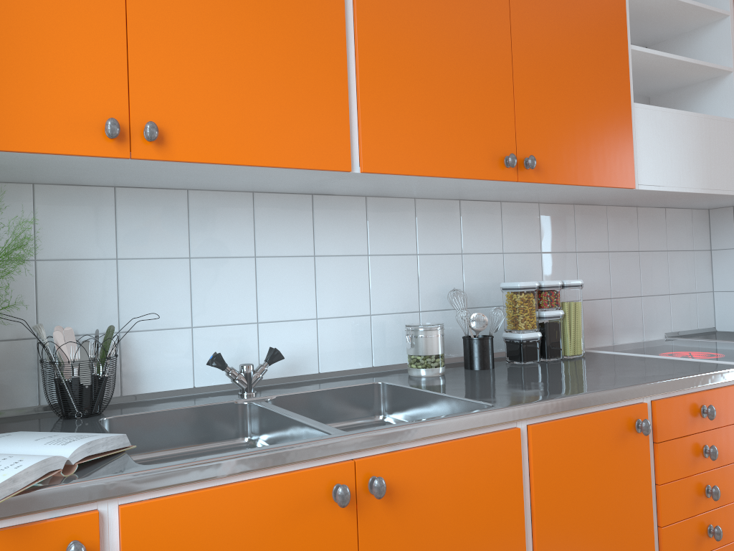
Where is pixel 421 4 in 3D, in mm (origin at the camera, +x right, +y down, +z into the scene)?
(192, -694, 1673)

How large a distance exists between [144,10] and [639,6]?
1812 millimetres

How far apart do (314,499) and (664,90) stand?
2315mm

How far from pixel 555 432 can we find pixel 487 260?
896mm

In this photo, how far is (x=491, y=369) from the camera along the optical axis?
1918 mm

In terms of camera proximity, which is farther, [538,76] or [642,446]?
[538,76]

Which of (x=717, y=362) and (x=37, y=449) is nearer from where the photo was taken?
(x=37, y=449)

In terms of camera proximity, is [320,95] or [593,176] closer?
[320,95]

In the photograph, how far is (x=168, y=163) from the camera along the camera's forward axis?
53.5 inches

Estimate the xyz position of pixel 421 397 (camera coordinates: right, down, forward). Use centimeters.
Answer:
(19, 33, 162)

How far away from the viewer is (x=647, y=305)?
2635 millimetres

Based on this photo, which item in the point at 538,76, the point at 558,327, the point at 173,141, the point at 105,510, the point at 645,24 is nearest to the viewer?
the point at 105,510

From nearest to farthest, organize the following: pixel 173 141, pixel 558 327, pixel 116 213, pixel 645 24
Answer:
pixel 173 141 → pixel 116 213 → pixel 558 327 → pixel 645 24

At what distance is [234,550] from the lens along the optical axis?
1.05m

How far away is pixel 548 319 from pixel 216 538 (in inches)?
53.8

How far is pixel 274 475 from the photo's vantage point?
1.09 m

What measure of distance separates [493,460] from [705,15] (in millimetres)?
2015

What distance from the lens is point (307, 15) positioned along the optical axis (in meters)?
1.51

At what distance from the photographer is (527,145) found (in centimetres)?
184

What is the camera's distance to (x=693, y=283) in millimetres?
2795

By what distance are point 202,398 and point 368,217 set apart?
2.47 ft

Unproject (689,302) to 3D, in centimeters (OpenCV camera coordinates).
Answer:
(149, 15, 278)

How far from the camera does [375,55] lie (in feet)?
5.24
